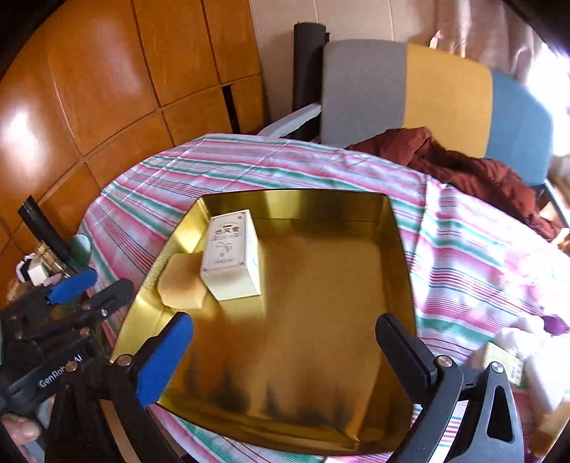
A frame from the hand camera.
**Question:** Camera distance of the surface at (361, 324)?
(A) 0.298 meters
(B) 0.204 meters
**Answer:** (B)

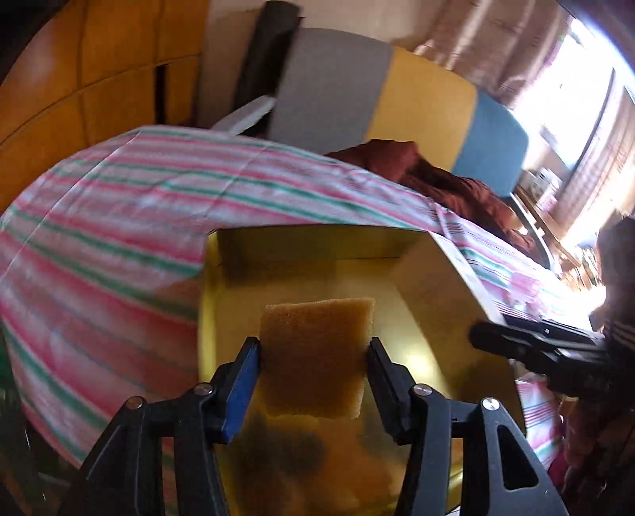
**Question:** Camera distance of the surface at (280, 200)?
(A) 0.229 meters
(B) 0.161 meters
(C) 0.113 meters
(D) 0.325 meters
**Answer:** (D)

